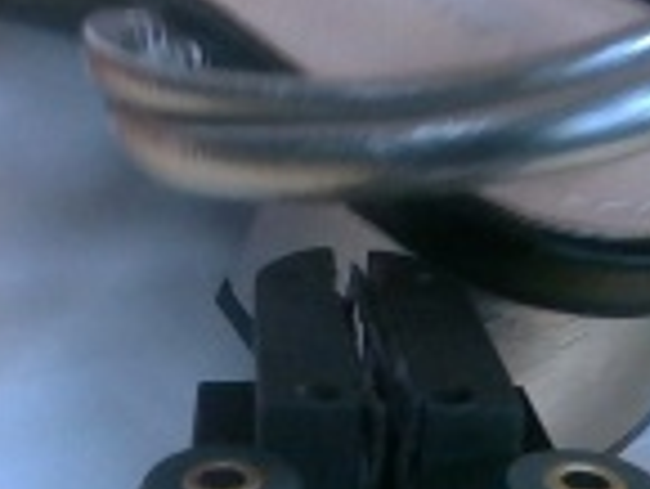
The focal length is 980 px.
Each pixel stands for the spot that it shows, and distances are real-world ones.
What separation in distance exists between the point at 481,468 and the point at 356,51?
0.050 meters

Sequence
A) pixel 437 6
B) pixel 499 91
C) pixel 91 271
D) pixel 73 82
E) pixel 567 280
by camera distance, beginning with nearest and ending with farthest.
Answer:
pixel 499 91
pixel 567 280
pixel 437 6
pixel 91 271
pixel 73 82

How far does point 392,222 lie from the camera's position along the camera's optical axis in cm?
8.9

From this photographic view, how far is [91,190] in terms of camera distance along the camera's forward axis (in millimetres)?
163

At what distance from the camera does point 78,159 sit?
16.8 centimetres

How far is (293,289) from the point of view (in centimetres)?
10.0

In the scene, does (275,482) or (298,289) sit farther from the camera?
(298,289)

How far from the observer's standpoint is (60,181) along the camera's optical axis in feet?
0.537

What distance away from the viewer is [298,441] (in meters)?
0.079

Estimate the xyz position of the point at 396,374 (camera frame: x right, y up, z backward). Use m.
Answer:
(0.006, -0.011, -0.083)

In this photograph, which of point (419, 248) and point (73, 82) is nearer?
point (419, 248)

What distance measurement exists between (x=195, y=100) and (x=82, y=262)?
77 mm

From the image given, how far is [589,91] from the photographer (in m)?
0.069

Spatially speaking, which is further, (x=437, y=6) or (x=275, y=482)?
(x=437, y=6)

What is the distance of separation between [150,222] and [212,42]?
0.172 ft

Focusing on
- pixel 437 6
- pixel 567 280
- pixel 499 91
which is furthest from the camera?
pixel 437 6

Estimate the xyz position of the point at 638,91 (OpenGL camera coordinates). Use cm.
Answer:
(2.1, 1.0, -6.9)

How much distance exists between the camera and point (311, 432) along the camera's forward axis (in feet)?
0.259

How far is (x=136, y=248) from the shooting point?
0.513 ft

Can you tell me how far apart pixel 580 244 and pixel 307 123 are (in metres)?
0.032

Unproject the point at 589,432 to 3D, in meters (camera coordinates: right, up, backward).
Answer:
(0.031, -0.022, -0.114)
